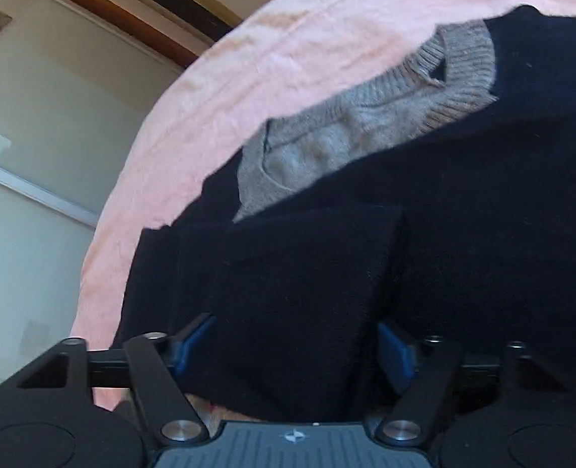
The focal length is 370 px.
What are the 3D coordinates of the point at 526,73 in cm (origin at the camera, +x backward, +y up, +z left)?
(-13.2, 7.3, -10.7)

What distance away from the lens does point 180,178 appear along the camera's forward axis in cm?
40.4

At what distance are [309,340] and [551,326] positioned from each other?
0.292 feet

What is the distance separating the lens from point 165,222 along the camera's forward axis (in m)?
0.383

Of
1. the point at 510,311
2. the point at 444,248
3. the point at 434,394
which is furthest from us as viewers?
the point at 444,248

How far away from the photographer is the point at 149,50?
1.233m

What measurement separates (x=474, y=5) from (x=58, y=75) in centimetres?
119.1

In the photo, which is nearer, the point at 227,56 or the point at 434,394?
the point at 434,394

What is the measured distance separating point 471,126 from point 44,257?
0.928 meters

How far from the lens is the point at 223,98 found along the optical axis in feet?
1.333

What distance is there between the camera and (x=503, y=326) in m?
0.108

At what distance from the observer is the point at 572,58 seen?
0.114 m

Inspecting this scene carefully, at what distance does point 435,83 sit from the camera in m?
0.176

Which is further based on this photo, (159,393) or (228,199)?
(228,199)

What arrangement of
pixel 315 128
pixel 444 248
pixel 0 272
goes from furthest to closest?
pixel 0 272 > pixel 315 128 > pixel 444 248

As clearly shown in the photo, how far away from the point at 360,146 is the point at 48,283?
849 millimetres

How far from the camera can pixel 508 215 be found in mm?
114

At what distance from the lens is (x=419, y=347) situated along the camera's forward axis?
95mm

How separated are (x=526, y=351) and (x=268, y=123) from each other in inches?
10.16

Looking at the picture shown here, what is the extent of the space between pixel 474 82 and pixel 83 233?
946 mm

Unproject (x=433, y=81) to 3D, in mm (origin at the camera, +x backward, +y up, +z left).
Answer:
(-178, 82, -77)

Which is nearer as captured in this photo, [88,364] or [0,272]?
[88,364]

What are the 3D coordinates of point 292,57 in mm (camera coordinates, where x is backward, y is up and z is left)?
(-318, 162, -4)
